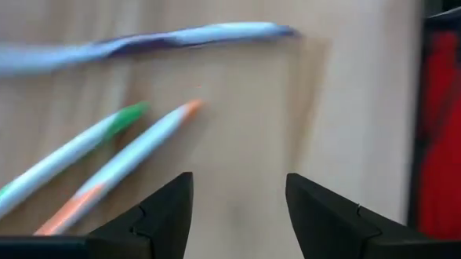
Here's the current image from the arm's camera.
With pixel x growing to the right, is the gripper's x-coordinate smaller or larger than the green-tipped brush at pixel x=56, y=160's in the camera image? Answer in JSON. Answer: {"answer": "larger"}
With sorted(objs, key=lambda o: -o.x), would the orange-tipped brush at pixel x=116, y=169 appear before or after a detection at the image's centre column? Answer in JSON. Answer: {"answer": "after"}
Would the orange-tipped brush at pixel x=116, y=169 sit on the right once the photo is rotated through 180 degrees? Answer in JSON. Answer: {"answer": "yes"}
